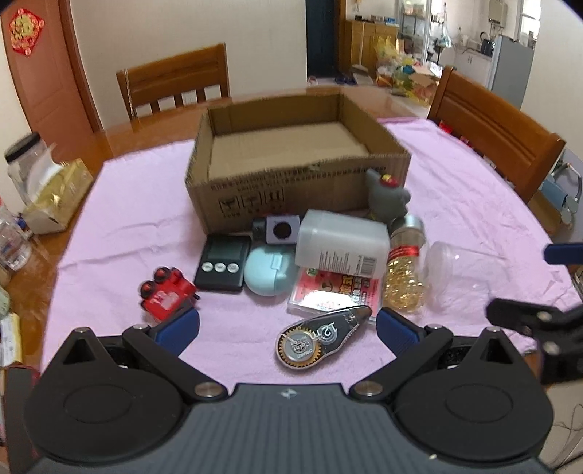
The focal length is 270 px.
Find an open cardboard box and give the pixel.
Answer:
[291, 190]

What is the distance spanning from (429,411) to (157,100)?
40.25 inches

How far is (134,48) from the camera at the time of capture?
54.42 inches

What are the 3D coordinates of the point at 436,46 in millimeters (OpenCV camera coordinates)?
(2316, -3115, 2923)

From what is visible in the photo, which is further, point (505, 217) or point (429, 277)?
point (505, 217)

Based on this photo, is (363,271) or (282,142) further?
(282,142)

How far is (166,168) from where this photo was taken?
0.414 meters

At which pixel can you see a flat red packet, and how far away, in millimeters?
(329, 294), 248 millimeters

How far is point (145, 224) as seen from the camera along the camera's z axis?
32.9 cm

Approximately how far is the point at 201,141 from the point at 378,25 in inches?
153.01

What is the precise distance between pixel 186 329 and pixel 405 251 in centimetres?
20.0

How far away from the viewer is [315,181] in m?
0.281

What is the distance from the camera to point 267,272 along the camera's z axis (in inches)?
9.91

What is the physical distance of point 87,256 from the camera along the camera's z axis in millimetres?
296

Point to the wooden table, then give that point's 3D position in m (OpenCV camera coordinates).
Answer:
(91, 152), at (-0.482, -0.226, 0.507)

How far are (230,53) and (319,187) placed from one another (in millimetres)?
2009

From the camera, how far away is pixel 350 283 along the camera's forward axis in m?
0.254

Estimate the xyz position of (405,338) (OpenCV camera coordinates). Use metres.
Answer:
(0.050, 0.040, 0.104)

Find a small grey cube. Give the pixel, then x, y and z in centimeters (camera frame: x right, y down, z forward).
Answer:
[280,229], at (-0.8, -1.5, 26.0)

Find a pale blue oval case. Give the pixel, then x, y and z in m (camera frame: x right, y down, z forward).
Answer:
(269, 274), at (-0.018, 0.027, 0.251)

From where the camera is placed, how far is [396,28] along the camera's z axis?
2.679 meters

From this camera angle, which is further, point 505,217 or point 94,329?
point 505,217

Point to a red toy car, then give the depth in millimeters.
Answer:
[165, 295], 231 millimeters
